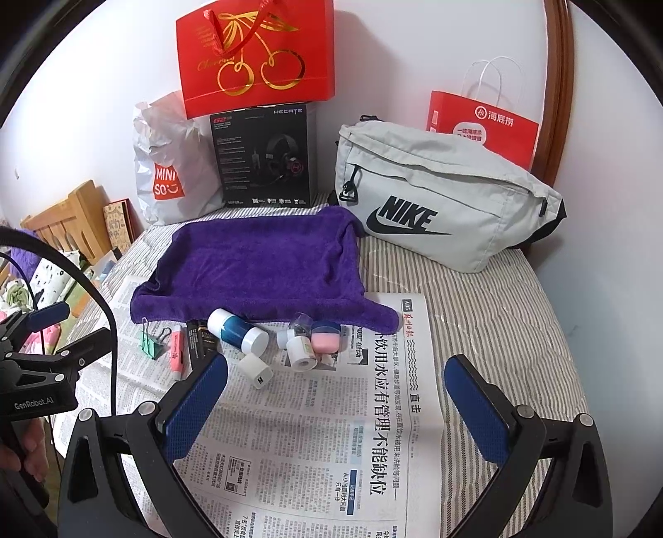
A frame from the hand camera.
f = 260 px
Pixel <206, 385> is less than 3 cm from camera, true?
No

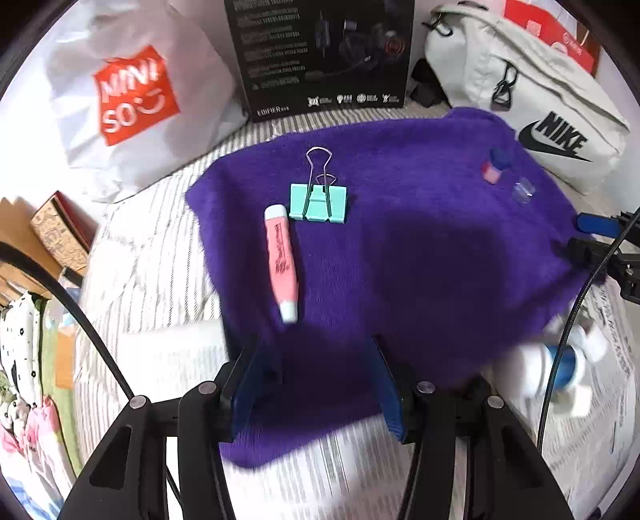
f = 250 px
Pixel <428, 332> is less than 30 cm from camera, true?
Yes

